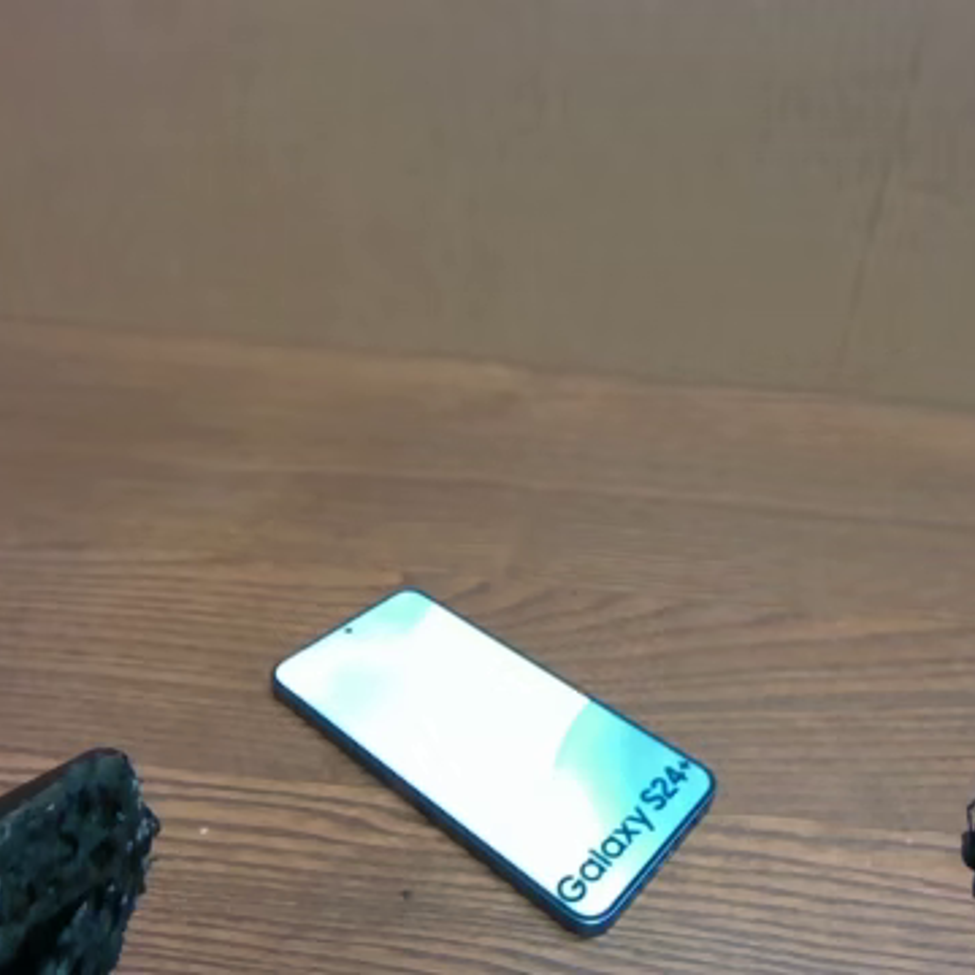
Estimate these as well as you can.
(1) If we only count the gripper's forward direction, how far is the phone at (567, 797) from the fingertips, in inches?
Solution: 5.7
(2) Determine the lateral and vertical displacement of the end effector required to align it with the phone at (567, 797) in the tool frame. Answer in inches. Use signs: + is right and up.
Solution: (-0.1, -5.8)
